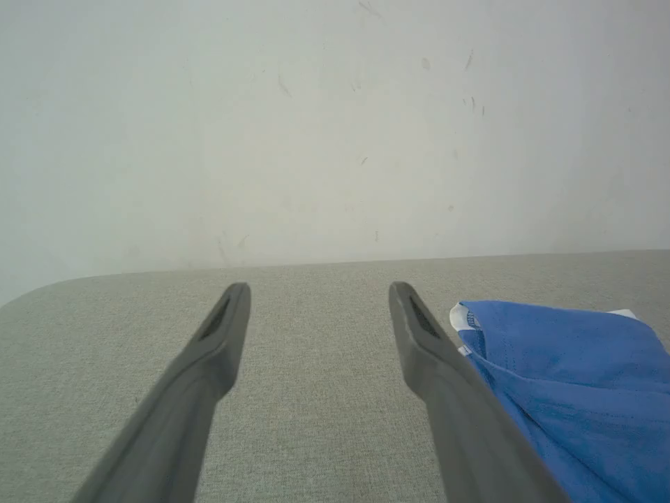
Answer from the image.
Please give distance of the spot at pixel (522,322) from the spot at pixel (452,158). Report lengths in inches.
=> 14.7 inches
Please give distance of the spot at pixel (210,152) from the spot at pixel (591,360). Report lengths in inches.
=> 19.8 inches
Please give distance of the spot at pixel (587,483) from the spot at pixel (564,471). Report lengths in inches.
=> 0.4 inches
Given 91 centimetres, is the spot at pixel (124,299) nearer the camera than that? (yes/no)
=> yes
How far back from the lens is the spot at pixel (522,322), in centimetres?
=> 24.4 centimetres
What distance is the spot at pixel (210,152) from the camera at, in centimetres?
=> 50.7 centimetres
